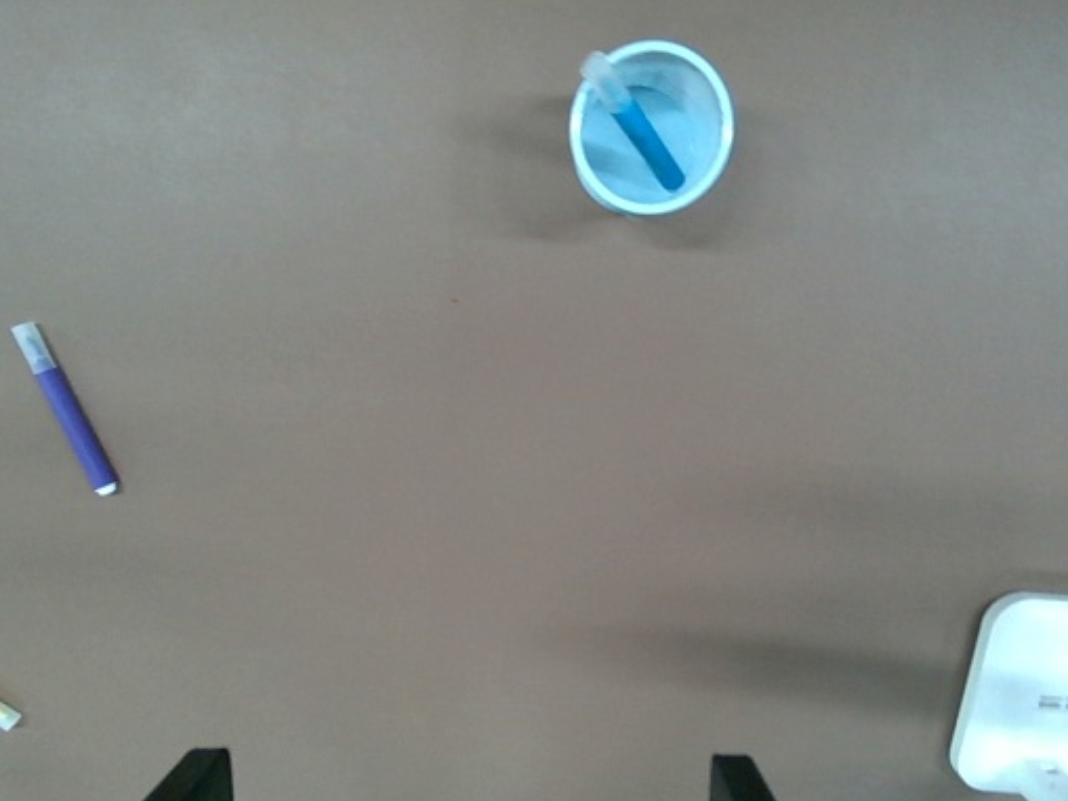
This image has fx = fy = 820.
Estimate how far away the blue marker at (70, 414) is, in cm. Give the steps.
Real span ≈ 13.3 cm
Edge pixels: (23, 324), (110, 492)
Span in pixels = √((110 - 23)² + (492 - 324)²) = 189 px
Distance from the camera = focal length × real span / span in pixels = 820 × 13.3 / 189 = 57.7 cm
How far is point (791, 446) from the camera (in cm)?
59.3
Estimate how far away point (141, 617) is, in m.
0.636
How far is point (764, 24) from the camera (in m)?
0.523
